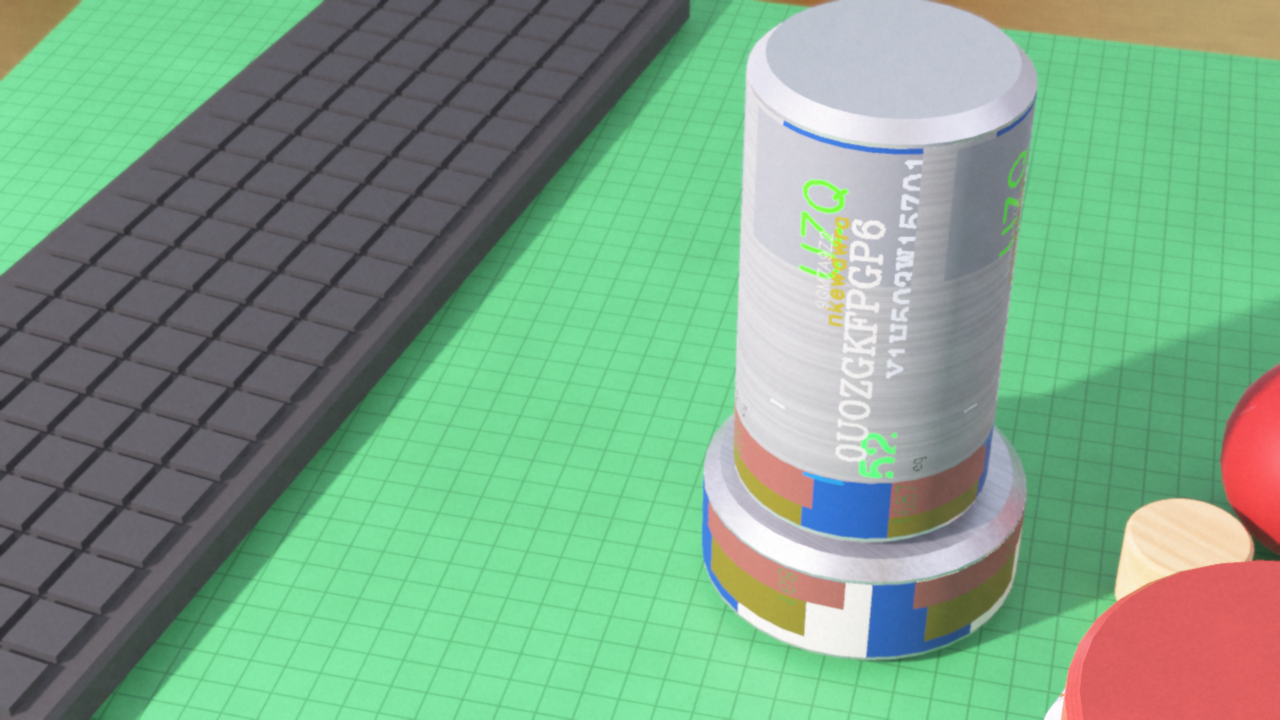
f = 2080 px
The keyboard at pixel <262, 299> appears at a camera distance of 63.9 centimetres.
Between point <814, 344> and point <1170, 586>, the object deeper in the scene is point <814, 344>.
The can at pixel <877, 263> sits 46.7 centimetres from the camera.
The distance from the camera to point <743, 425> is 52.3 centimetres.
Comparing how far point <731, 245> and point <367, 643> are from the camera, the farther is point <731, 245>.
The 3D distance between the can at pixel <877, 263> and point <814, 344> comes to 2.9 centimetres.
